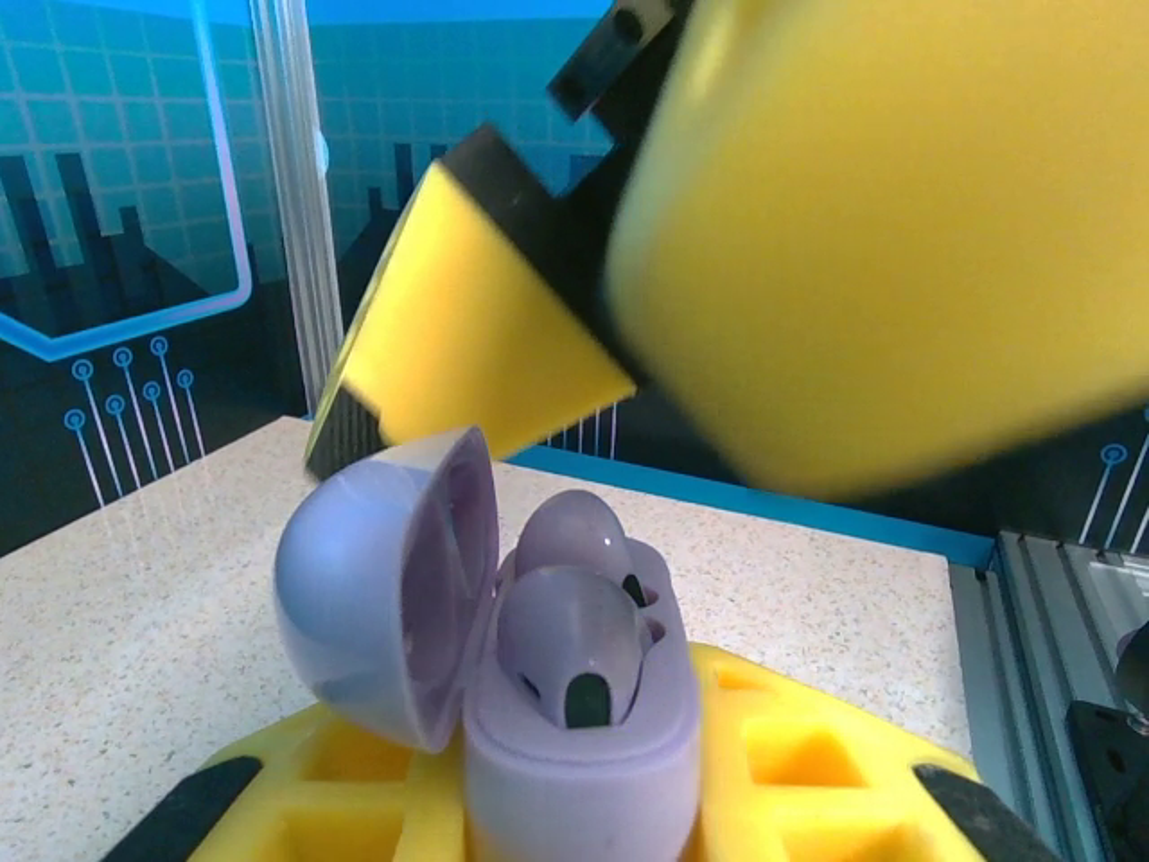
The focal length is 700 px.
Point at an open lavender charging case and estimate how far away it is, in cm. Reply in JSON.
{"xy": [584, 756], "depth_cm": 4.9}
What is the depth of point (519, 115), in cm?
64.6
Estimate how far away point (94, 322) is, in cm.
59.2
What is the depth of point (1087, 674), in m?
0.45
